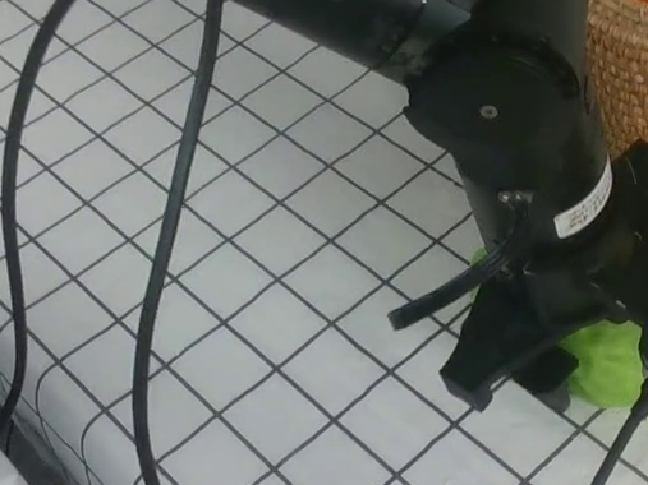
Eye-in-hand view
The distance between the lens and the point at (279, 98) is 790 millimeters.
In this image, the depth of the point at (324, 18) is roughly 383 millimeters.
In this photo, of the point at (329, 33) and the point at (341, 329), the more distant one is the point at (341, 329).
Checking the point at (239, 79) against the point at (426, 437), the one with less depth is the point at (426, 437).
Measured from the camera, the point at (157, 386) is 637 millimeters away.
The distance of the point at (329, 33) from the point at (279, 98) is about 403 millimeters.
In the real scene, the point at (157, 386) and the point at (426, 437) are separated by 156 millimeters, point to point.
